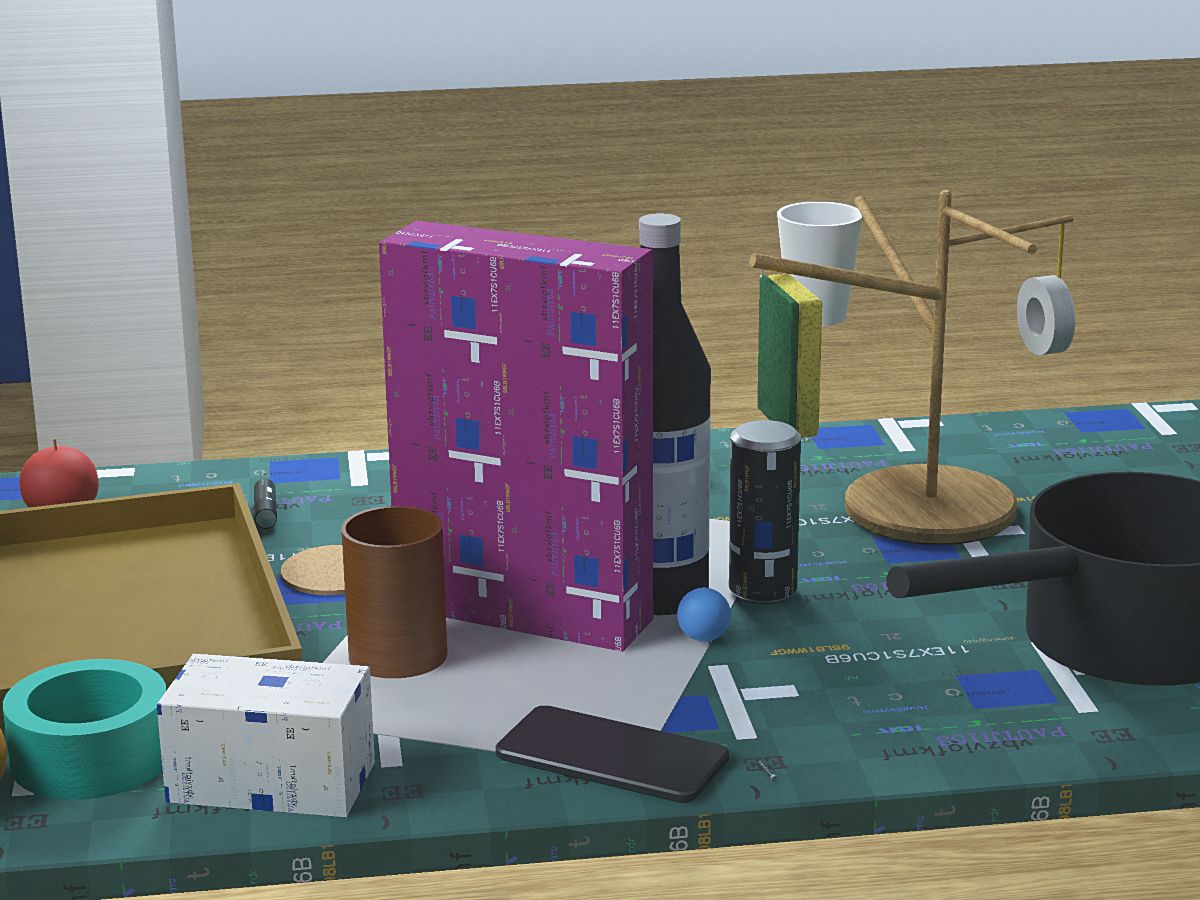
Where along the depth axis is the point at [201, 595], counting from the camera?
Maybe 1.80 metres.
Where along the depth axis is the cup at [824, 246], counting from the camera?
Maybe 1.99 metres.
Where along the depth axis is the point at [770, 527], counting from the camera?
Maybe 1.75 metres.
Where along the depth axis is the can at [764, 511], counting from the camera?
Maybe 1.75 metres.
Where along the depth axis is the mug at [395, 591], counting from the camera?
Maybe 1.65 metres.
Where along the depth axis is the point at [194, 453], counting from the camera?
Maybe 3.55 metres.
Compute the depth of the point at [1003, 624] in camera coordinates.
Its depth is about 1.75 metres.
